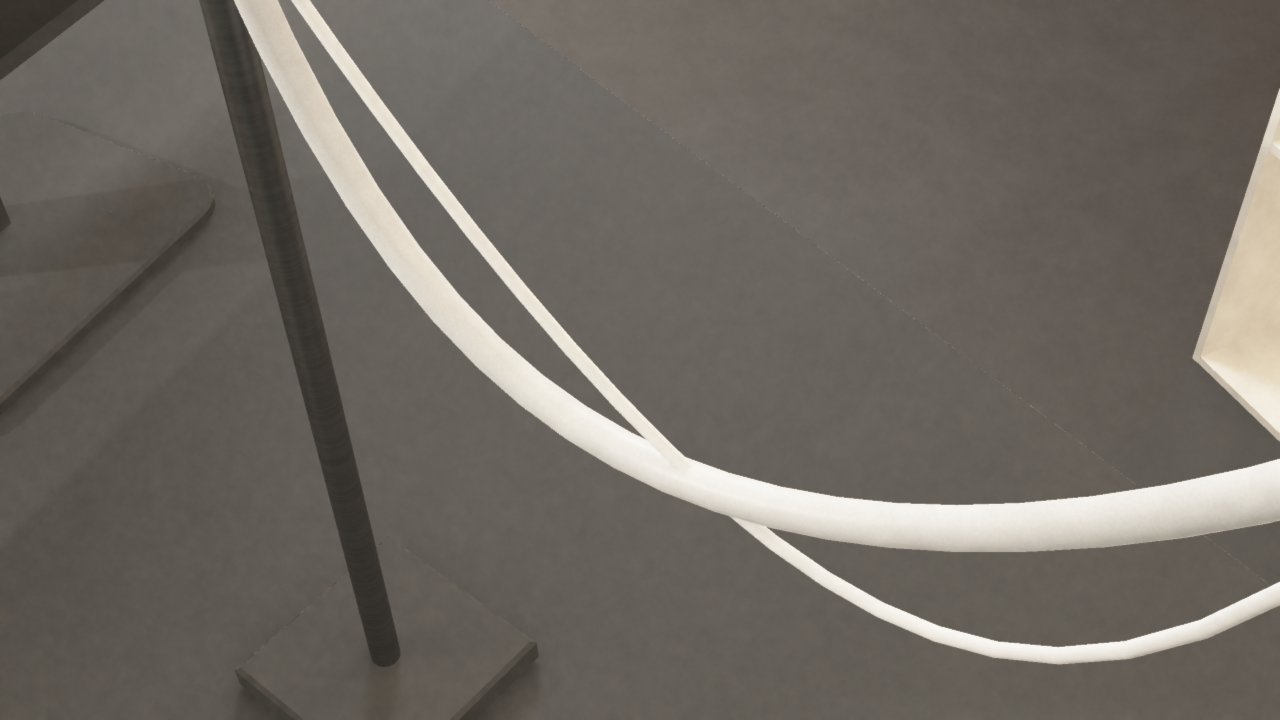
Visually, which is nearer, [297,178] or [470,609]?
[470,609]

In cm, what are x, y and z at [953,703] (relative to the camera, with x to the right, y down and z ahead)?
(13.6, 14.9, 71.8)

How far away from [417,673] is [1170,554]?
1.147ft

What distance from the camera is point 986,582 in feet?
2.50

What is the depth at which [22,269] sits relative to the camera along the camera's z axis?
904mm

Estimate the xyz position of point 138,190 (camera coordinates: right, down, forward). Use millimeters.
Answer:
(-286, -97, 946)

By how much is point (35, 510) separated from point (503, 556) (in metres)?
0.23

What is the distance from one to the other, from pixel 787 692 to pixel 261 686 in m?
0.23

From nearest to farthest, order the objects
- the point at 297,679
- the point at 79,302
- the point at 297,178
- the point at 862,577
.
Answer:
the point at 297,679
the point at 862,577
the point at 79,302
the point at 297,178

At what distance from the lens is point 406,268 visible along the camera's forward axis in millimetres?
489

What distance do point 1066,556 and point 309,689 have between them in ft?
1.15

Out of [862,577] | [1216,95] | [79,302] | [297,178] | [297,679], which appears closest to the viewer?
[297,679]

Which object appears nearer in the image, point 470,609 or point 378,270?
point 470,609

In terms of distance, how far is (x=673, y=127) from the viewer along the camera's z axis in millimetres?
2013

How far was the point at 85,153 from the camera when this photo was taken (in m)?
0.97

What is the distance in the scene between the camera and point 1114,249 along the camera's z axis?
1.85m

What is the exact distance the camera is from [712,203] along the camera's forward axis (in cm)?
94.2

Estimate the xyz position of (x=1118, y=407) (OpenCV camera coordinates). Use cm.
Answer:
(48.9, 4.9, 169.1)

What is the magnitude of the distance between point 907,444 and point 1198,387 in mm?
994

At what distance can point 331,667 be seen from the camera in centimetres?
72.1

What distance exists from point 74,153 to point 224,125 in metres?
0.09

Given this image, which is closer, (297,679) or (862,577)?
(297,679)

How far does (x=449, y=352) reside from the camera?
86.7 centimetres
